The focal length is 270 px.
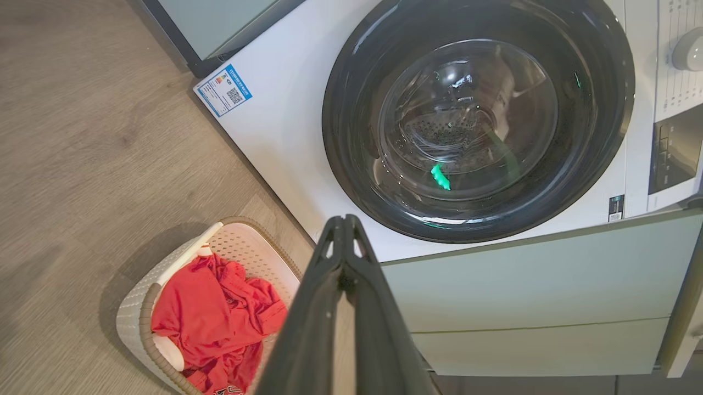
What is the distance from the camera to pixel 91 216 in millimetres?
379

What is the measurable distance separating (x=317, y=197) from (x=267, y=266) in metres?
0.212

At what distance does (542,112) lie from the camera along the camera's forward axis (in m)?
0.427

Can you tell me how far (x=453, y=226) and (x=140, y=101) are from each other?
2.143 ft

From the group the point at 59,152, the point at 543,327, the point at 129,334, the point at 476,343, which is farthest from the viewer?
the point at 476,343

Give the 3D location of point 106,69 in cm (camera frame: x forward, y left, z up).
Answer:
(44.9, 42.4, 21.0)

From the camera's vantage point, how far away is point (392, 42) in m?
0.394

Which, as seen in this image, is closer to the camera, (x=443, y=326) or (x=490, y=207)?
(x=490, y=207)

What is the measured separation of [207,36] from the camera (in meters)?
0.487

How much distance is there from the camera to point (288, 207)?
2.334 ft

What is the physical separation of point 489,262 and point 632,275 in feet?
1.060

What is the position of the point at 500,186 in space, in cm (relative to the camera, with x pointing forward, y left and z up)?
(51.8, -29.1, 0.5)

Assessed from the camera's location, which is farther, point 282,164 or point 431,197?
point 282,164

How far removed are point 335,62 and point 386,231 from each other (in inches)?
16.04

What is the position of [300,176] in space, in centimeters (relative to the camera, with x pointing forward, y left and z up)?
(62.7, 11.5, 2.9)

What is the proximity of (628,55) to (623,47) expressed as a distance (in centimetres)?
1.3

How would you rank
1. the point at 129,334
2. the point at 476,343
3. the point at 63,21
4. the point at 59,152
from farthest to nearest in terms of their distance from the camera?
the point at 476,343 > the point at 63,21 > the point at 59,152 > the point at 129,334

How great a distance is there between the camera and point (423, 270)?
0.764 meters

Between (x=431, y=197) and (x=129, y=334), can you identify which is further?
(x=431, y=197)

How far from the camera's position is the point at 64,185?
0.360 m

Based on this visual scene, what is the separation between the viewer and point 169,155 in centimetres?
50.6

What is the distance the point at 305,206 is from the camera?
0.686 metres

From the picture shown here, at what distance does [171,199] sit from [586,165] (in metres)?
0.718
